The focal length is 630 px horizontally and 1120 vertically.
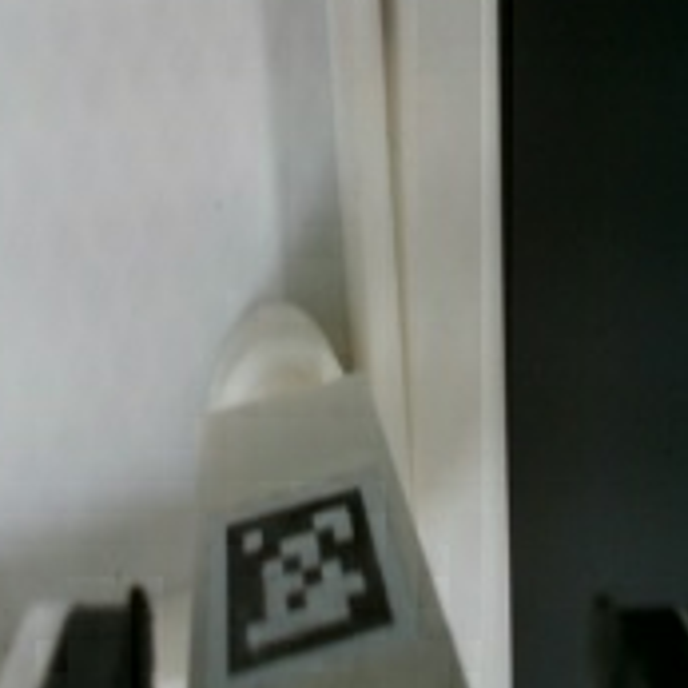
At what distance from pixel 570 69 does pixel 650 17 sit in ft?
0.075

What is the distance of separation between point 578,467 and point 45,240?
138 mm

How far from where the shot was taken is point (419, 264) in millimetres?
129

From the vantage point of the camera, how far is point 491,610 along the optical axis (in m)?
0.140

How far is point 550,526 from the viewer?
17.2 cm

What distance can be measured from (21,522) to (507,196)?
12.5 cm

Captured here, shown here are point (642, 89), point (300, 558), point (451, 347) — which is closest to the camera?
point (300, 558)

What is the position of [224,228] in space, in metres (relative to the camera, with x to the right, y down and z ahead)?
(-0.028, -0.015, 0.147)

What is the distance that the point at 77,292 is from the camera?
0.143m

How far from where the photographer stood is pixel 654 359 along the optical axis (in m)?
0.173

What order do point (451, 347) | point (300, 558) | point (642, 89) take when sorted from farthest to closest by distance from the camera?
point (642, 89) → point (451, 347) → point (300, 558)

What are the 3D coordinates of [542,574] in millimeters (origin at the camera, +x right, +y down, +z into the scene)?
(54, 35, 173)

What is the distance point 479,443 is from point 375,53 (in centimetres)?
5.1

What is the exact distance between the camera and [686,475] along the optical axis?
17.8 centimetres

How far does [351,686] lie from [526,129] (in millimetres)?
111

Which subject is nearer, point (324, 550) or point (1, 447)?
point (324, 550)

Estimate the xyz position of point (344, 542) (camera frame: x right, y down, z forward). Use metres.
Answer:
(0.000, 0.016, 0.089)

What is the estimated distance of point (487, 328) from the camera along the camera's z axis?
5.22 inches

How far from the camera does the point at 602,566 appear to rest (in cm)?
17.6

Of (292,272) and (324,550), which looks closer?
(324,550)

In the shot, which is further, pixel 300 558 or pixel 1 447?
pixel 1 447

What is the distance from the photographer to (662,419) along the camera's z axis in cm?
17.5

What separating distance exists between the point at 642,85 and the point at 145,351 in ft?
0.429
